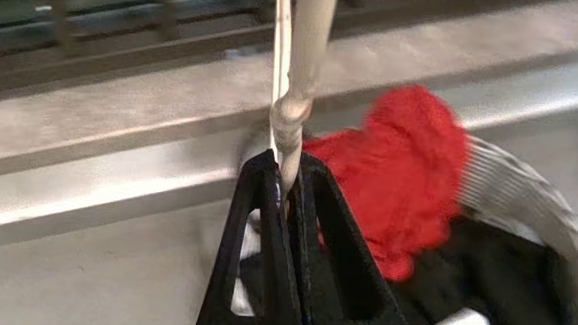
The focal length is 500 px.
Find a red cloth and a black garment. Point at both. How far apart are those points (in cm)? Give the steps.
Red cloth: pixel (394, 161), depth ≈ 51.9 cm
Black garment: pixel (494, 273), depth ≈ 50.9 cm
Offset across the image ≈ 15.2 cm
Depth offset = 51.9 - 50.9 = 1.0 cm
Distance = √(offset across the image² + depth offset²) = √(15.2² + 1.0²) = 15.2 cm
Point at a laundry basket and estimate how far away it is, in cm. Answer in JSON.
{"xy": [507, 192], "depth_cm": 58.9}
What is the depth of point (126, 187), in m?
0.834
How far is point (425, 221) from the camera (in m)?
0.508
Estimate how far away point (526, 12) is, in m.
0.746
